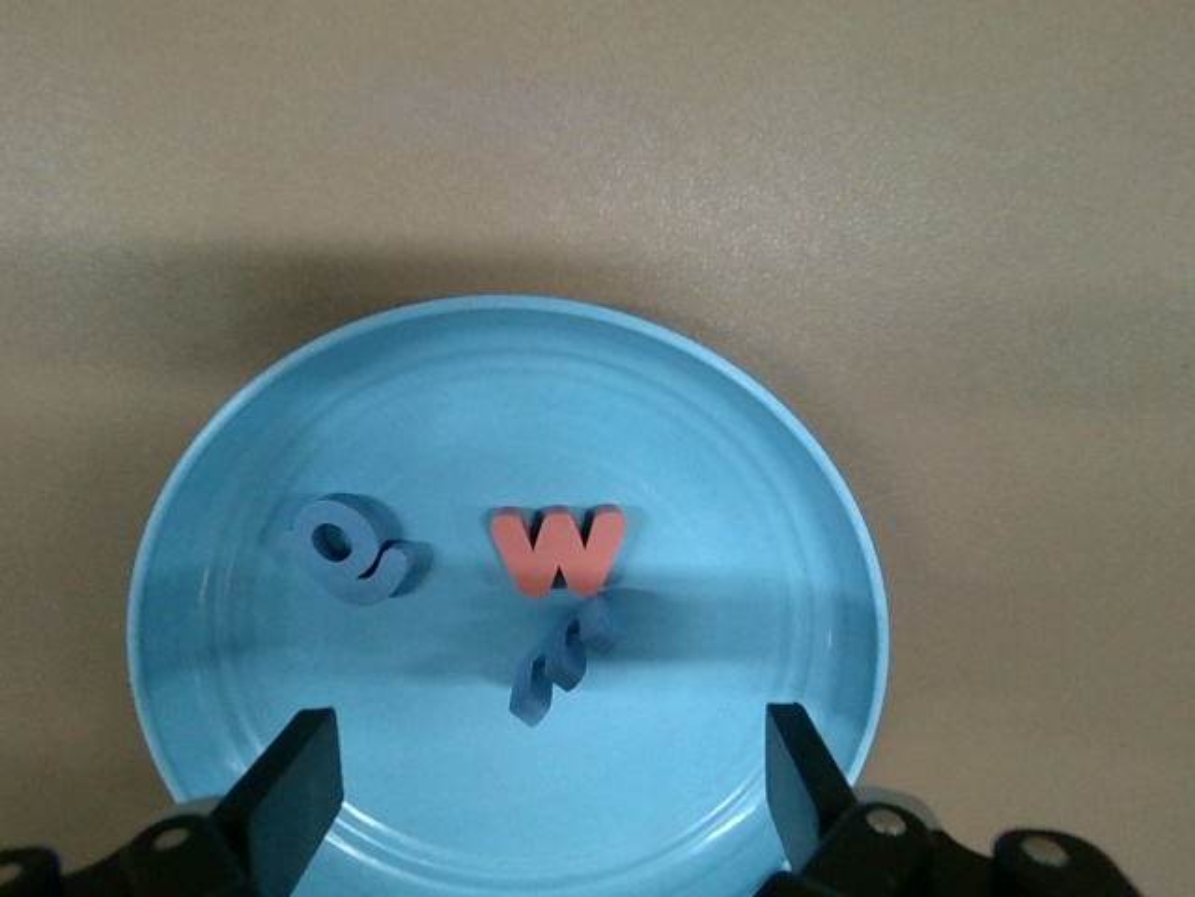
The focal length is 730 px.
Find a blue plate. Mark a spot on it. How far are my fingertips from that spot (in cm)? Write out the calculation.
Where the fingertips would meet: pixel (554, 714), depth ~ 16.4 cm
Blue plate: pixel (454, 410), depth ~ 19.1 cm
Ahead = object depth - fingertip depth = 19.1 - 16.4 = 2.7 cm
Right of the fingertips ~ -2.8 cm
Down from the fingertips ~ -7.1 cm
Total distance = sqrt(ahead**2 + right**2 + down**2) = sqrt(2.7**2 + (-2.8)**2 + (-7.1)**2) = 8.1 cm
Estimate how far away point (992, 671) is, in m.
0.218
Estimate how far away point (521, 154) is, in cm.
18.0
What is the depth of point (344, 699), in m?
0.210
